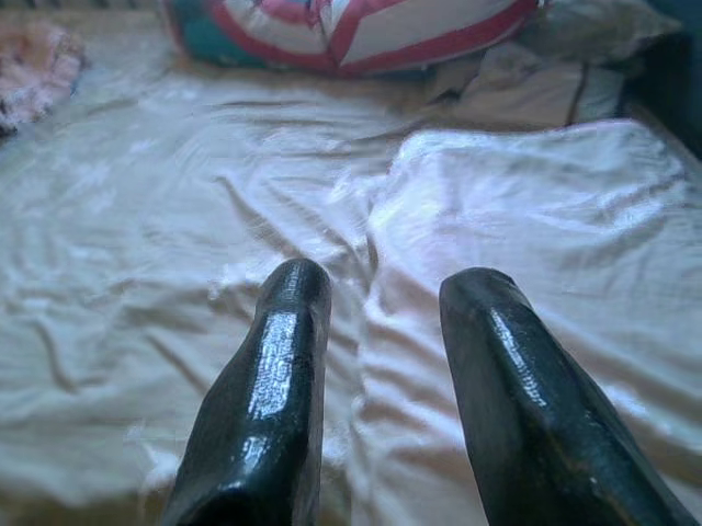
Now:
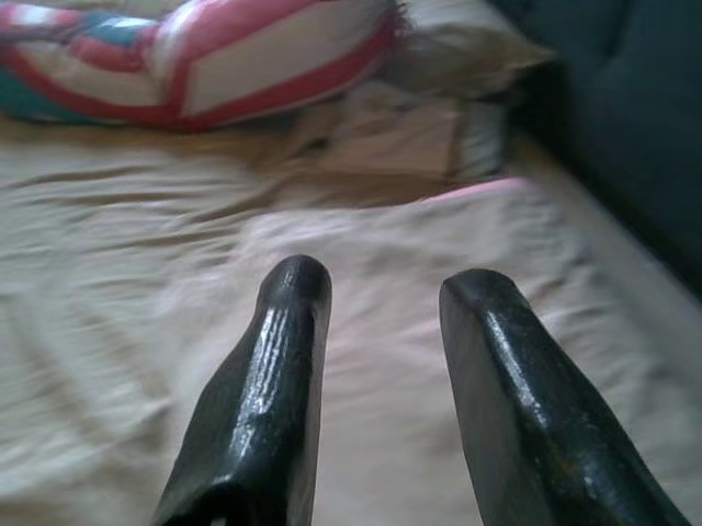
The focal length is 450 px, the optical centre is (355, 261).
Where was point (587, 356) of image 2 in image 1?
[682, 228]
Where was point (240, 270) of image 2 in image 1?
[406, 167]
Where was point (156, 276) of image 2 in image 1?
[327, 177]
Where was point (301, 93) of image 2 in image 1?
[447, 48]
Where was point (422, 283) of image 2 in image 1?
[552, 180]
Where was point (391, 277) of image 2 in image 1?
[527, 176]
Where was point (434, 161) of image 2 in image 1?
[554, 115]
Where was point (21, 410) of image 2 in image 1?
[247, 244]
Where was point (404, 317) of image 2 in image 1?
[537, 199]
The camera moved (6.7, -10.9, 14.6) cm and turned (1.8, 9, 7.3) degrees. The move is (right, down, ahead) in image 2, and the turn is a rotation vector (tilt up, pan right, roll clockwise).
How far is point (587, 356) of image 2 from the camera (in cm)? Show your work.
Same point in image 1: (682, 228)
Lens distortion: small
Corrected for the turn = (682, 228) rotated by (-1.8, -9, -7.3) degrees = (579, 211)
Shift in y = 211 - 356 = -145 px
Pixels from centre = 211 - 261 = -50 px
Depth = (focal length * move down - pixels from centre * move ahead) / shift = (450 * (-10.9) - (-50) * 14.6) / (-145) = (-4905 - (-730)) / (-145) = -4175 / (-145) = 28.8 cm
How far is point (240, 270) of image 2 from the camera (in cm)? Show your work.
Same point in image 1: (406, 167)
Lens distortion: small
Corrected for the turn = (406, 167) rotated by (-1.8, -9, -7.3) degrees = (324, 181)
Shift in y = 181 - 270 = -89 px
Pixels from centre = 181 - 261 = -80 px
Depth = (focal length * move down - pixels from centre * move ahead) / shift = (450 * (-10.9) - (-80) * 14.6) / (-89) = (-4905 - (-1168)) / (-89) = -3737 / (-89) = 42.0 cm
